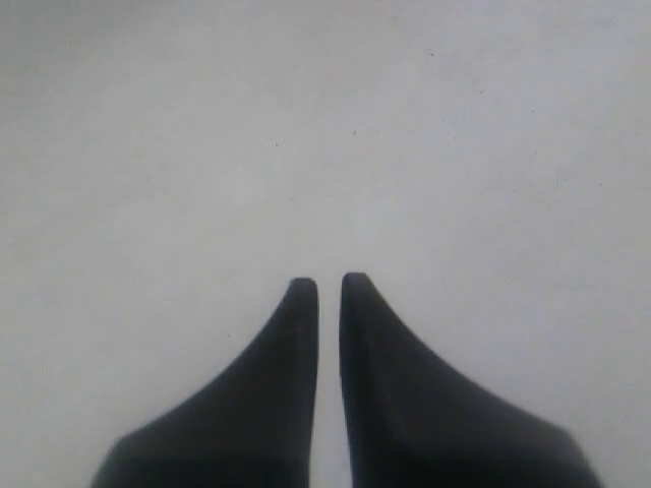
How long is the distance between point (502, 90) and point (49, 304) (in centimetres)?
36.0

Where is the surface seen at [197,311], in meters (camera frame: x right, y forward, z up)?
(-0.089, 0.356, -0.064)

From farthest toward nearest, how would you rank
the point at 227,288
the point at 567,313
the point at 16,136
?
the point at 16,136, the point at 227,288, the point at 567,313

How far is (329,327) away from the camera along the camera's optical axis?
33.7cm

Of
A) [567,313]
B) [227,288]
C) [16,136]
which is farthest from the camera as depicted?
[16,136]

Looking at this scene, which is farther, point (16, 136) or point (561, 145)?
point (16, 136)

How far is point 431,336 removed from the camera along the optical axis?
1.055 feet

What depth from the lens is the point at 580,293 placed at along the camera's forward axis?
30.6cm

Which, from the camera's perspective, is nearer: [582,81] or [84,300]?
[582,81]

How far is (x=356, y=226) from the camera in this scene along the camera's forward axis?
34.0 cm

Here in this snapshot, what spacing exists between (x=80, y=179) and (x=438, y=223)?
0.892 feet

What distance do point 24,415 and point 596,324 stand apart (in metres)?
0.398

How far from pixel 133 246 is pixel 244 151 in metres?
0.109

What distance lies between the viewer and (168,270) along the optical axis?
36.5 cm

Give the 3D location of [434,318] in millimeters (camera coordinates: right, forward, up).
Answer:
(71, 322, -63)

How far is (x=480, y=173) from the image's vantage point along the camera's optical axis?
1.073 ft

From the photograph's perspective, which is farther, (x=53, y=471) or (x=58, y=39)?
(x=58, y=39)

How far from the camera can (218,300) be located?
0.354 meters

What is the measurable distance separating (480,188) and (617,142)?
0.280ft

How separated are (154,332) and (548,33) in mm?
336

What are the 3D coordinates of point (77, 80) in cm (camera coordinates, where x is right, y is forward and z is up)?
(-19.5, 40.1, 11.1)

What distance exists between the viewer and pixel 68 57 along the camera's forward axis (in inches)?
15.95

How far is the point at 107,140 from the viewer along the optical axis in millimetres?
389
